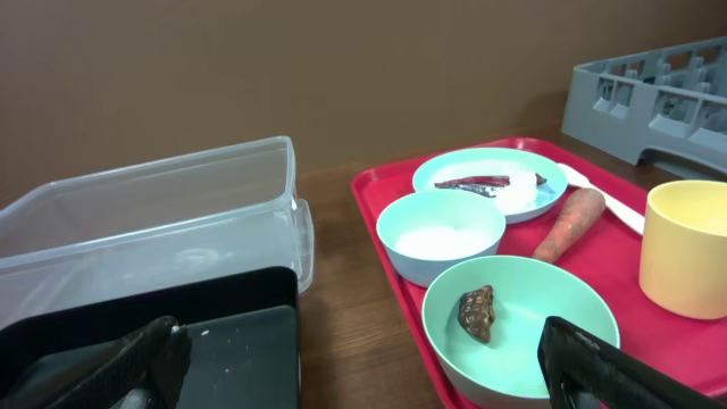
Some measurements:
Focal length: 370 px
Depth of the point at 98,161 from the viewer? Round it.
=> 55 cm
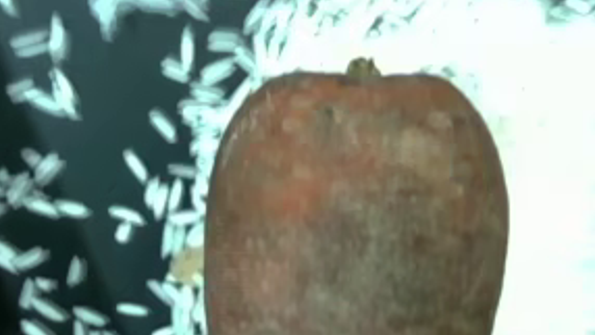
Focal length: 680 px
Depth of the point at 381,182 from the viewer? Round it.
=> 6 cm
